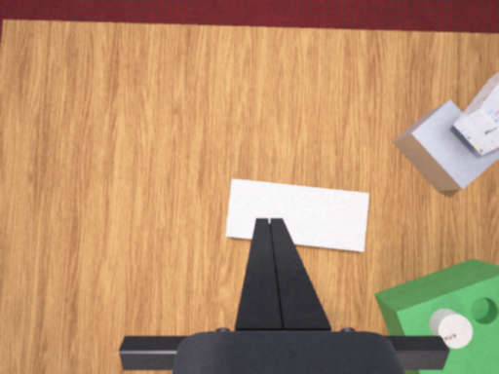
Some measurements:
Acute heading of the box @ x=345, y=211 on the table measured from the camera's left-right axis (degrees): 6
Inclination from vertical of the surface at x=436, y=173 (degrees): 0
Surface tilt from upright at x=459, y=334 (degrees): 90
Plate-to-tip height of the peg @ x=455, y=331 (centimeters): 1.9
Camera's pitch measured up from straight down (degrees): 3
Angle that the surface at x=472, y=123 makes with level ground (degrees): 59
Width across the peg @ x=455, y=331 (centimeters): 3.4
